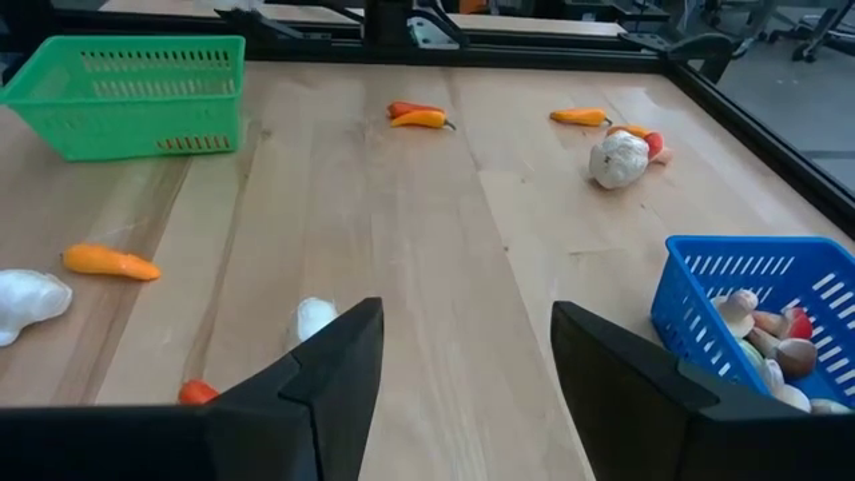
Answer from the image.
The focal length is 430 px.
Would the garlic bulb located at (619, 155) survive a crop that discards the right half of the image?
No.
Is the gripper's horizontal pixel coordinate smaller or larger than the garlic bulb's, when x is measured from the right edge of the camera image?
Larger.
